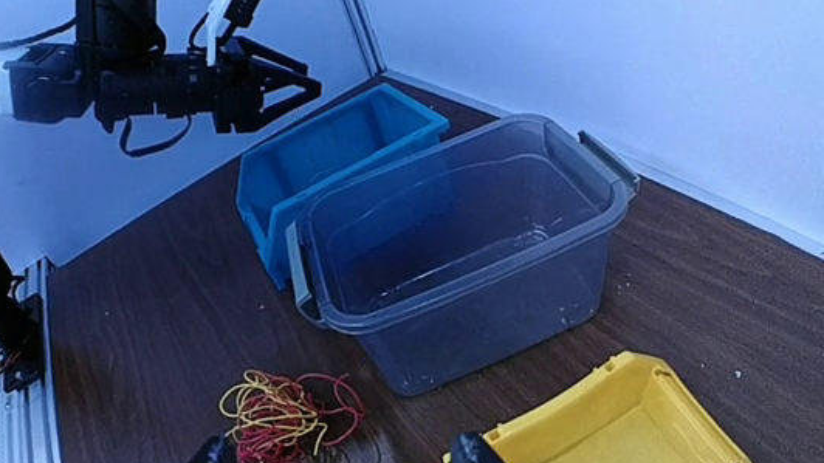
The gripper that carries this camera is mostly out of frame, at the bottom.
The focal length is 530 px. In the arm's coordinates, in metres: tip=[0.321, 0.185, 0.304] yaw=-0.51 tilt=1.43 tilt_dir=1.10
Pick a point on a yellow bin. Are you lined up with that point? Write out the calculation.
Yellow bin: at (623, 456)
Going straight down, the gripper lands: below the picture
Error right in the picture ≈ 0.124 m
Error up in the picture ≈ 0.102 m
Picture right, in the arm's axes = (cos(yaw), sin(yaw)) = (cos(-0.51), sin(-0.51)) = (0.873, -0.488)
Picture up, in the arm's axes = (-sin(yaw), cos(yaw)) = (0.488, 0.873)
Move = error right · picture right + error up · picture up = 0.124 · (0.873, -0.488) + 0.102 · (0.488, 0.873) = (0.158, 0.029) m
Target = tip + move = (0.321, 0.185) + (0.158, 0.029) = (0.479, 0.214) m
Distance to move = √(0.158² + 0.029²) = 0.161 m
Lined up (within 0.02 m)? 0.161 ≥ 0.02, so no
